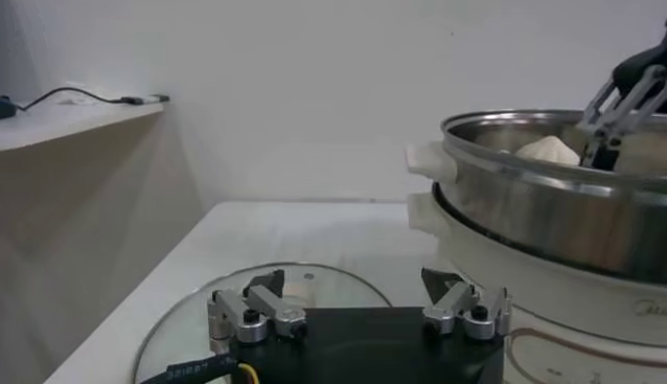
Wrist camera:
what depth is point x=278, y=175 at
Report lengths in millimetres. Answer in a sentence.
Point x=278, y=175 lies at roughly 726 mm from the camera.
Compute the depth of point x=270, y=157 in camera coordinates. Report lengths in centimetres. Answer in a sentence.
The distance from the camera to point x=270, y=157 is 71.4 cm.
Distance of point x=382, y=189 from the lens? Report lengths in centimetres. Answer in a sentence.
Point x=382, y=189 appears at a camera distance of 72.0 cm.
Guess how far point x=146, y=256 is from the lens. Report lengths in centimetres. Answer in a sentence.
Measured from the camera, point x=146, y=256 is 82.6 cm away.
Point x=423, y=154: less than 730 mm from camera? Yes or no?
yes
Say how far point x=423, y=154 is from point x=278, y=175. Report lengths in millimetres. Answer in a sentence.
Going straight from point x=423, y=154 to point x=278, y=175 covers 432 mm.
